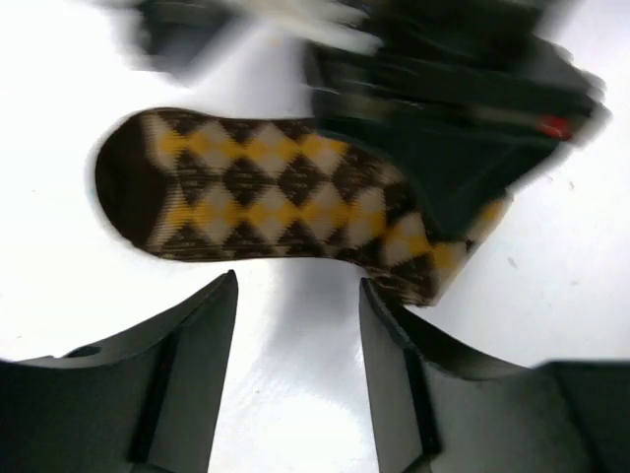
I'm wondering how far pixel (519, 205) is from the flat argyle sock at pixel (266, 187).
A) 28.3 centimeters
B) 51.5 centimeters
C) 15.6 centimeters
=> C)
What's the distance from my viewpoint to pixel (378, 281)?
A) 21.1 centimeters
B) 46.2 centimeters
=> A)
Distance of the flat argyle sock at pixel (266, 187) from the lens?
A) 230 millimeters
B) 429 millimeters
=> A)
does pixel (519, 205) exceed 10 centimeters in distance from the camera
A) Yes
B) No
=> A)
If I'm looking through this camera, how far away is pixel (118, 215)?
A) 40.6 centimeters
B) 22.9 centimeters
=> B)
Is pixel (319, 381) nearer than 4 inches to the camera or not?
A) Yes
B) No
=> B)
